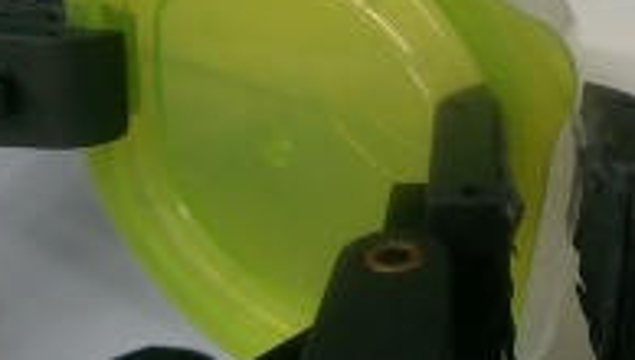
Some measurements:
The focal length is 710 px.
(1) i need the depth for the spot at [60, 256]
I need it in centimetres. Tell me briefly.
Solution: Roughly 27.5 cm from the viewpoint.
(2) quick check: the spot at [584, 109] or the spot at [145, 289] closer to cam? Tell me briefly.
Solution: Should be the spot at [584, 109].
(3) the spot at [322, 99] vs the spot at [109, 240], which is further away
Answer in a sentence.
Solution: The spot at [109, 240], it's more distant.
